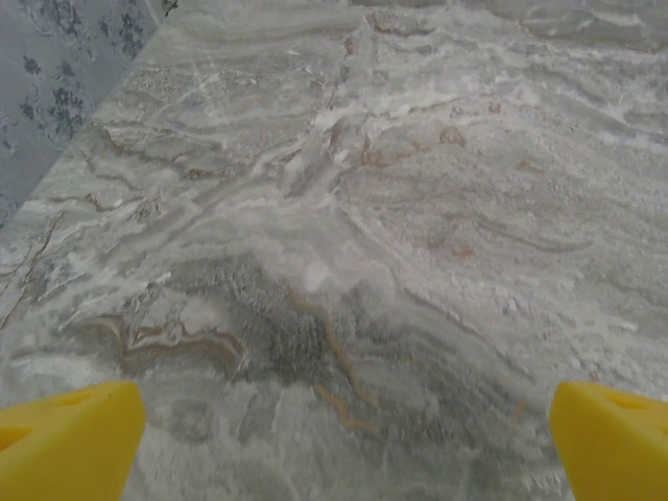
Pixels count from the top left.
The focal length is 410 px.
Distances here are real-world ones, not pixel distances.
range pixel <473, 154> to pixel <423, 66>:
85 mm
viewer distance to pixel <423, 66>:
262 mm
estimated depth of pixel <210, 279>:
191 mm
